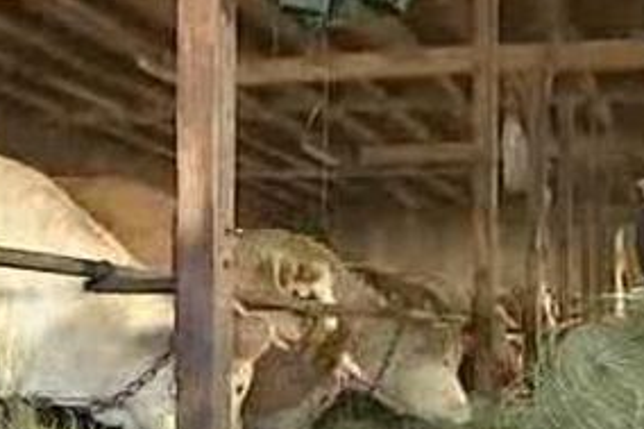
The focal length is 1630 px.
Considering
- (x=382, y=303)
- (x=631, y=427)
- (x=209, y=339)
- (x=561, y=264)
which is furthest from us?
(x=561, y=264)

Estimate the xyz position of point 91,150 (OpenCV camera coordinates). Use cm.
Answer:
(-186, -51, 1330)

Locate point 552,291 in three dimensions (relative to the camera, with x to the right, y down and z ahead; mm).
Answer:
(1527, 511, 10783)

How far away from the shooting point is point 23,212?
520 centimetres

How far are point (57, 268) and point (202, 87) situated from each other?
527 millimetres

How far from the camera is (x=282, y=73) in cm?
748

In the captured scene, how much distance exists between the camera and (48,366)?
4965mm

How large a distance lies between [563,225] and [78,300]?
6117mm

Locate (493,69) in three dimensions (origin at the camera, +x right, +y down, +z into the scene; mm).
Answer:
(776, -657, 7423)

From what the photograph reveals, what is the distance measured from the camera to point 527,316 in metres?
8.20

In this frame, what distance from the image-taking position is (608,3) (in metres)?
8.38

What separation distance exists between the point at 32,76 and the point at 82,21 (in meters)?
2.02

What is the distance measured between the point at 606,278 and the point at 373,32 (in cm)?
502

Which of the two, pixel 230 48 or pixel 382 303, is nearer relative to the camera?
pixel 230 48

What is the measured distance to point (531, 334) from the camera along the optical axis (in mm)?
8090

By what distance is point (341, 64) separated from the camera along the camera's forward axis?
7605 millimetres

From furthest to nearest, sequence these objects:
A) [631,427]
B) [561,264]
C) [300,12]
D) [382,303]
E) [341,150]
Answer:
[341,150], [561,264], [382,303], [631,427], [300,12]

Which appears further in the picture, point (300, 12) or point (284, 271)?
point (284, 271)

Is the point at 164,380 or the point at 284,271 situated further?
the point at 284,271

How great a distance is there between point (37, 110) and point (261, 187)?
4.59m

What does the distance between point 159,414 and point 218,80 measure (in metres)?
1.41

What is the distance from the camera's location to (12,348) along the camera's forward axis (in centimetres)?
476

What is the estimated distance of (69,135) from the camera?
1276 cm
